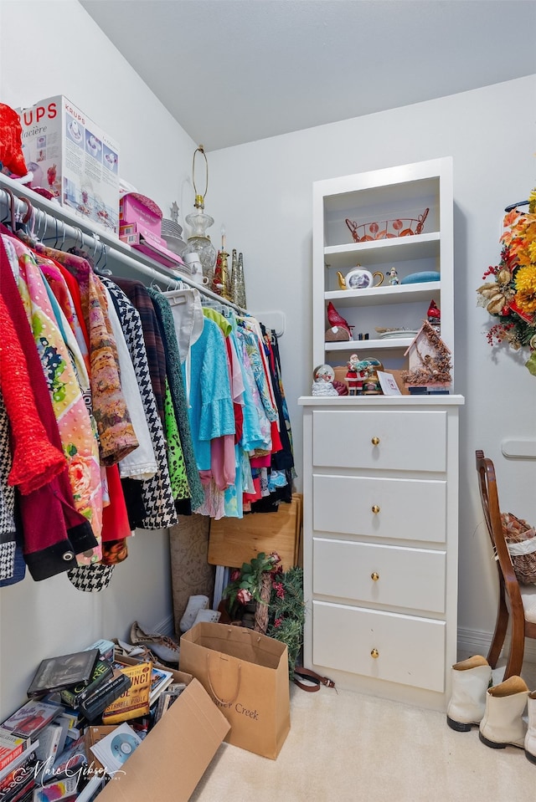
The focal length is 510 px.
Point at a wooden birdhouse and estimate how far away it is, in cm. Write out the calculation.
Pixel: (428, 360)
Endpoints: (425, 320), (430, 389)
Span in pixels = √((430 - 425)² + (389 - 320)²) = 69 px
True span ≈ 25.9 cm
Depth = focal length · true span / span in pixels = 510 · 25.9 / 69 = 191.4 cm
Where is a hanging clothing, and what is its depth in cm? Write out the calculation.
Pixel: (159, 482)
Endpoints: (111, 279), (159, 528)
Span in pixels = √((159 - 111)² + (528 - 279)²) = 254 px
True span ≈ 62.6 cm
Depth = focal length · true span / span in pixels = 510 · 62.6 / 254 = 125.7 cm
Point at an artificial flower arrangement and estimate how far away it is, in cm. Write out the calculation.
Pixel: (270, 600)
Endpoints: (247, 564), (299, 652)
Span in pixels = √((299 - 247)² + (652 - 564)²) = 102 px
True span ≈ 41.0 cm
Depth = focal length · true span / span in pixels = 510 · 41.0 / 102 = 205.0 cm
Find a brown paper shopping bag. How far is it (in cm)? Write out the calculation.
Pixel: (242, 681)
Endpoints: (205, 623), (280, 747)
Span in pixels = √((280 - 205)² + (747 - 623)²) = 145 px
True span ≈ 46.1 cm
Depth = focal length · true span / span in pixels = 510 · 46.1 / 145 = 162.1 cm
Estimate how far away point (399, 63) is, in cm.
200.2
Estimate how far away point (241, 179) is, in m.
2.512
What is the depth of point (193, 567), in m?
2.200
